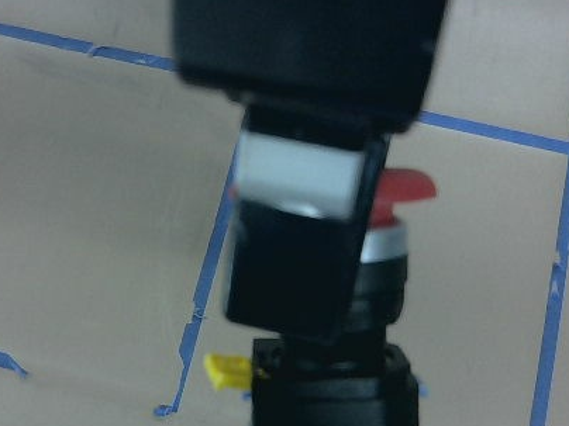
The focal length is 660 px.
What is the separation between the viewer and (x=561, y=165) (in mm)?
510

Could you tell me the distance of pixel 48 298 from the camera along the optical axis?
48.6 cm

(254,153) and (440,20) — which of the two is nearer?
(440,20)

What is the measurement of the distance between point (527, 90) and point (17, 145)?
405mm

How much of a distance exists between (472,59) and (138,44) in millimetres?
270

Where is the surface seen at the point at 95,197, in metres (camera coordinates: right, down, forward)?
(-0.145, -0.012, 0.508)

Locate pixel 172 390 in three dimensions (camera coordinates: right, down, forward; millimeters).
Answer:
(-81, 128, 466)

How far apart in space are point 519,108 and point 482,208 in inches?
3.60

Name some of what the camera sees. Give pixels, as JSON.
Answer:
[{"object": "button", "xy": [337, 398]}]

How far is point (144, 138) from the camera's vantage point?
519mm

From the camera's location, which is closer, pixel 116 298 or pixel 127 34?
pixel 116 298

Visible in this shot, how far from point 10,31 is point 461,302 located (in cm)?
42.1

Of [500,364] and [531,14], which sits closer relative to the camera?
[500,364]

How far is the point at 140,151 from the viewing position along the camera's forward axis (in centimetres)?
51.7

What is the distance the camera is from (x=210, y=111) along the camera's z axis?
0.52 meters

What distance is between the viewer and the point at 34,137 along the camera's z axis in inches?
20.60

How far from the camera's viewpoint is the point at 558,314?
47.9 cm

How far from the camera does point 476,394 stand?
46.2cm
